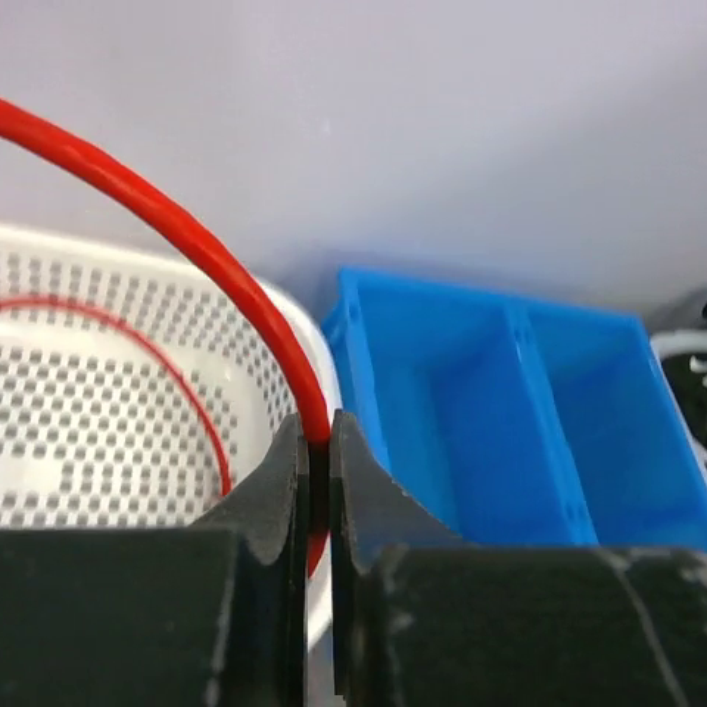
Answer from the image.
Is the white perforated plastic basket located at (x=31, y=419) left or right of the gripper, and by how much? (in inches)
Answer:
7.4in left
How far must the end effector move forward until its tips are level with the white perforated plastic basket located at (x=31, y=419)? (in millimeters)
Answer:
Approx. 121mm
